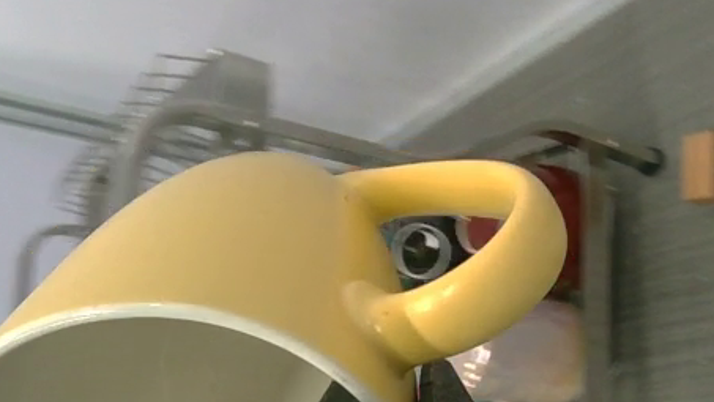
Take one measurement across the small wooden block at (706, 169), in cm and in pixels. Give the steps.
Physical size: about 5.4 cm
Endpoints: (706, 131), (706, 202)
Size in the image = 202 - 131 = 71 px
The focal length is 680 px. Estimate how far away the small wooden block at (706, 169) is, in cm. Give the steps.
Distance from the camera = focal length * physical size / size in the image = 680 * 5.4 / 71 = 51.7 cm
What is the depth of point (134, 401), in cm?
14.8
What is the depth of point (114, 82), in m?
0.789
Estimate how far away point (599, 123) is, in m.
0.622
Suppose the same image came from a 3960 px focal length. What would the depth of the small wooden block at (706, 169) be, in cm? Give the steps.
Distance from the camera = focal length * physical size / size in the image = 3960 * 5.4 / 71 = 301.2 cm
